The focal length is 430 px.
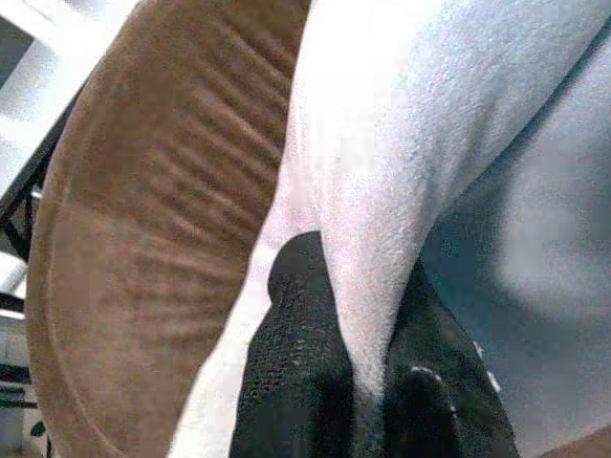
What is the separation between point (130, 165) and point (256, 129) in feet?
0.55

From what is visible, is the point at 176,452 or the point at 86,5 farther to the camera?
the point at 86,5

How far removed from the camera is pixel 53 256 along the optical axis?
0.54 m

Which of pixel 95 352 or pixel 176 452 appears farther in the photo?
pixel 95 352

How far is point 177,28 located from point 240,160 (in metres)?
0.18

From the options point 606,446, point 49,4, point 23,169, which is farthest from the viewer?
point 49,4

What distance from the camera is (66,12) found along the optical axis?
36.69 inches

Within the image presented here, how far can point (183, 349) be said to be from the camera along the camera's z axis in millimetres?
551

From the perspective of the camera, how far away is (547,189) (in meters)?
0.08

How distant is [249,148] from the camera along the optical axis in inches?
22.05

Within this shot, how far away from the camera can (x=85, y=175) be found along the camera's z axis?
548 mm

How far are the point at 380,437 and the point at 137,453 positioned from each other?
52.0 cm

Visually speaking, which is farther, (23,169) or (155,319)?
(23,169)

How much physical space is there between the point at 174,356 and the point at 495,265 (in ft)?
1.71

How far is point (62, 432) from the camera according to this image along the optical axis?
1.618 feet

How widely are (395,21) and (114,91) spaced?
1.854 feet

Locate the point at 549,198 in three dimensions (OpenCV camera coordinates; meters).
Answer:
(0.048, -0.006, 0.083)

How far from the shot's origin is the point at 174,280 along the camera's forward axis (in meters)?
0.57

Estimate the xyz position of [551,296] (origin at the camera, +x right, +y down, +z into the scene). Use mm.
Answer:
(53, 14, 91)

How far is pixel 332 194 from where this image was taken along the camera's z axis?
0.07m

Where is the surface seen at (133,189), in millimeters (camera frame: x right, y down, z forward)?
(-222, -52, 550)

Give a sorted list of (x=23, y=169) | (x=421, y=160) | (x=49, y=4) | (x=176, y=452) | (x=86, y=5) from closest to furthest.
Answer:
(x=421, y=160), (x=176, y=452), (x=23, y=169), (x=86, y=5), (x=49, y=4)

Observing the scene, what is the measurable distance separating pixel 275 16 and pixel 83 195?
1.081ft
